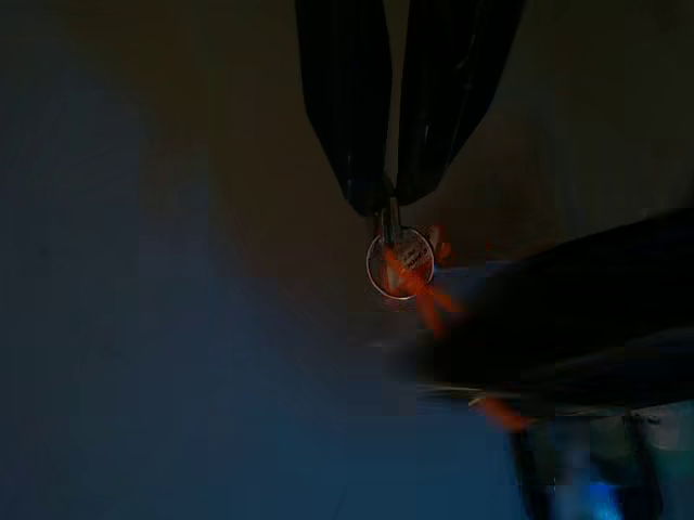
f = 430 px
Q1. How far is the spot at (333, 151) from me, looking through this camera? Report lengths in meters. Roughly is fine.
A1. 0.08 m

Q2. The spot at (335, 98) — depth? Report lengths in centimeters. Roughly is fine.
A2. 7 cm

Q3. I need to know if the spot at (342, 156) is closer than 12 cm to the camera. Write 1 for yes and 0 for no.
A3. 1

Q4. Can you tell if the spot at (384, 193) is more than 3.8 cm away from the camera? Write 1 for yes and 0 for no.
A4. 1

